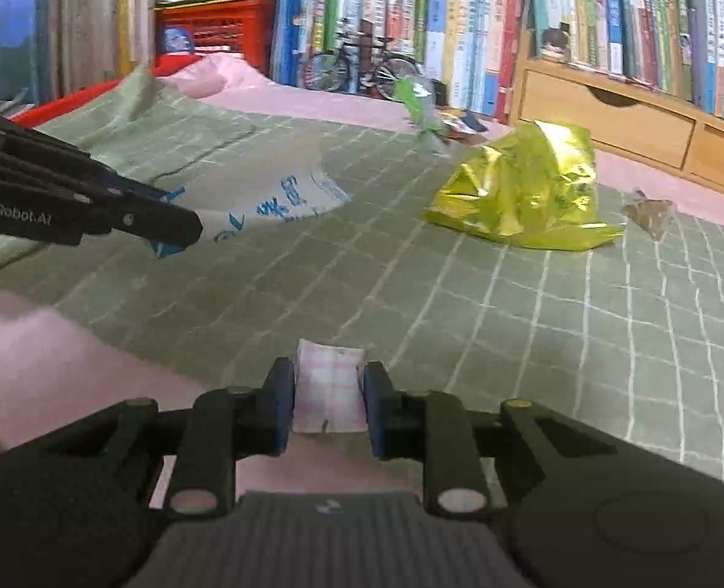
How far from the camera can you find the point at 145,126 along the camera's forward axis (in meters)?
0.435

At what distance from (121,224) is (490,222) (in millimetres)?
230

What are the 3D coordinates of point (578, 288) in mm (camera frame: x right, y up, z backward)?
(136, 1, -266)

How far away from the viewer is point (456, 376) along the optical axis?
0.688 feet

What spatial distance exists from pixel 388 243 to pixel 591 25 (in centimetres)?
47.1

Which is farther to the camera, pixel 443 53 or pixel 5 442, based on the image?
pixel 443 53

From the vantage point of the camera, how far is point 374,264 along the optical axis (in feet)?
0.899

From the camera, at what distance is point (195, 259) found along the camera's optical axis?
265 mm

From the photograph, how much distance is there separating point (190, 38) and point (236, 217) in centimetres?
59.1

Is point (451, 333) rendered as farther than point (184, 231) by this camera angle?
Yes

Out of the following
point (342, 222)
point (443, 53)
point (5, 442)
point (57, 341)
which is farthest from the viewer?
point (443, 53)

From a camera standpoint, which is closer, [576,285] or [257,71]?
[576,285]

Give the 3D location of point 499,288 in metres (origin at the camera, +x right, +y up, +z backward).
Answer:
(0.081, 0.003, -0.264)

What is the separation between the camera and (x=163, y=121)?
0.451 m

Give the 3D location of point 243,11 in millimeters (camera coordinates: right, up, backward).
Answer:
(-169, 415, -570)

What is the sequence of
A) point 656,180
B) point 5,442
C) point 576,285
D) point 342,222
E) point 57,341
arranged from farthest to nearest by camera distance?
point 656,180 → point 342,222 → point 576,285 → point 57,341 → point 5,442

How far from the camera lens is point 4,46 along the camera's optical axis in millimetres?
410

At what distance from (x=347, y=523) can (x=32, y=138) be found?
24.0 cm

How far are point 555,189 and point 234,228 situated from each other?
0.233m

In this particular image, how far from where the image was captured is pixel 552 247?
0.974ft

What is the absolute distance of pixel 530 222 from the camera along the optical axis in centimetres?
29.9

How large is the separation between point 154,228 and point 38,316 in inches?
4.03

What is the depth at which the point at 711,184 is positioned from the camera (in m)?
0.450
